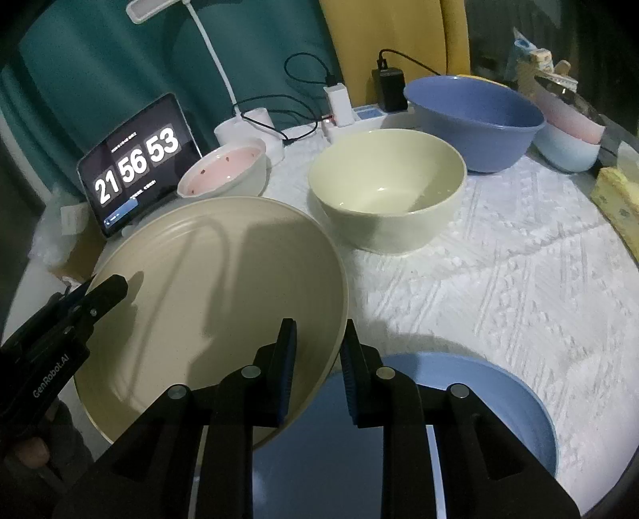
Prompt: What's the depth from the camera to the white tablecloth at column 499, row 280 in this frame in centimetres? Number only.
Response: 15.2

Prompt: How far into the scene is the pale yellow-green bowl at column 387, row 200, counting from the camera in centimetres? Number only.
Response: 22.9

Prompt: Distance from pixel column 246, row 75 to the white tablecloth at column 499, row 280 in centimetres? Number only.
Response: 42.3

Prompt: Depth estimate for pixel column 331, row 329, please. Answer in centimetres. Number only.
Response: 11.6

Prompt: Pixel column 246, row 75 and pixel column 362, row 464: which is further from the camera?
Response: pixel column 246, row 75

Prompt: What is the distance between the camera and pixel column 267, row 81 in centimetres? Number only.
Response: 31.5

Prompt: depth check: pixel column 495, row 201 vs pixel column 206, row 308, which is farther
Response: pixel column 495, row 201

